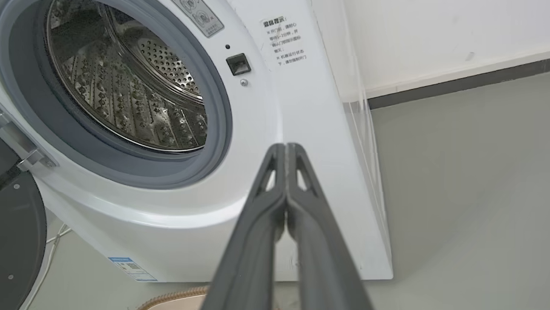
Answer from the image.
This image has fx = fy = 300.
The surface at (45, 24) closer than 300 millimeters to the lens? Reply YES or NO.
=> NO.
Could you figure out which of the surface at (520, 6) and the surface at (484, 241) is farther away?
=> The surface at (520, 6).
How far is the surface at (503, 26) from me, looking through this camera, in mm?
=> About 740 millimeters.
